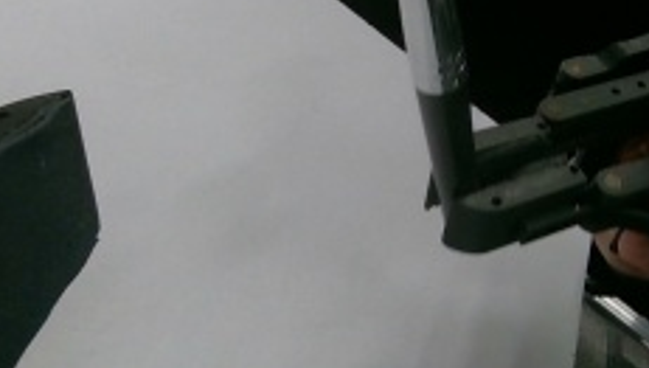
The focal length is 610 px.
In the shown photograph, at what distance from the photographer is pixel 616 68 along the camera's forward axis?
202 millimetres

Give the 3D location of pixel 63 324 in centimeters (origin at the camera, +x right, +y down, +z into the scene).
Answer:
(-9.1, 4.9, 21.7)

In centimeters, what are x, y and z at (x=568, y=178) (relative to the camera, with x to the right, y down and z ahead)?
(6.9, -0.2, 16.9)

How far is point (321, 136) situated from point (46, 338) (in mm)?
207

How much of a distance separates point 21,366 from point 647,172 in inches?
7.99

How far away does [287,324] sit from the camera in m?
0.265

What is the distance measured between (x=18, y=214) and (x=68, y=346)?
15.3cm

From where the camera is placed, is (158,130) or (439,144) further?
(158,130)

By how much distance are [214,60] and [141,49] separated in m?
0.046

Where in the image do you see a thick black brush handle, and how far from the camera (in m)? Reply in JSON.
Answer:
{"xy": [428, 35], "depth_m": 0.120}

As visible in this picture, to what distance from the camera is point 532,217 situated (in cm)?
17.0

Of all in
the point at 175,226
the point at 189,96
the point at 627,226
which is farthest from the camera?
the point at 189,96

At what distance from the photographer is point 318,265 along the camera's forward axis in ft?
0.982

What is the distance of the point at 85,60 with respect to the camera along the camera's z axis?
31.7cm

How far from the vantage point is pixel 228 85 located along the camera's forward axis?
0.365 m

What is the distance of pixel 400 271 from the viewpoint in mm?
326

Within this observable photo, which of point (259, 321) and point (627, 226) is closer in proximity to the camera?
point (627, 226)

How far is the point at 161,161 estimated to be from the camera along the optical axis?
0.965 feet
